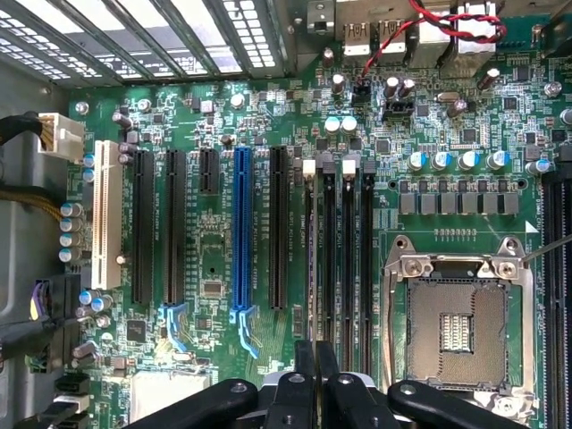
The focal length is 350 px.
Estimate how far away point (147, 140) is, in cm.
21.4
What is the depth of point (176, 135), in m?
0.213
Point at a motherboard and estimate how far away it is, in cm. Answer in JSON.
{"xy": [331, 205], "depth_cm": 19.6}
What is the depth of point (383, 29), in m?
0.181
